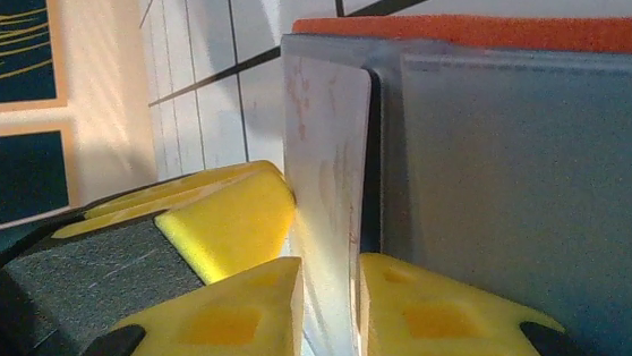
Report the distance the pale card located at (x=324, y=177) lies ahead of the fingertips along the gripper's heading. In metres, please. Reply in plain English.
Approximately 0.025 m.
If the end effector should aim straight at the pale card located at (x=324, y=177), what in-plane move is needed, in metres? Reply in plain English.
0.001 m left and 0.008 m up, roughly.
